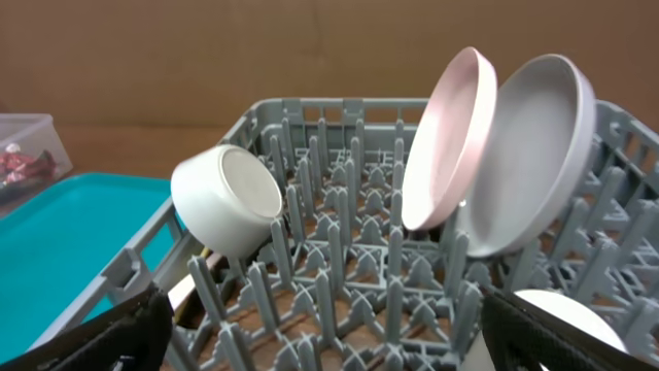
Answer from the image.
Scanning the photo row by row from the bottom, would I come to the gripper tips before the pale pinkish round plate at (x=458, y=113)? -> Yes.
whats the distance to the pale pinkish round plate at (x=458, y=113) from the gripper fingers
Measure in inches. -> 12.8 in.
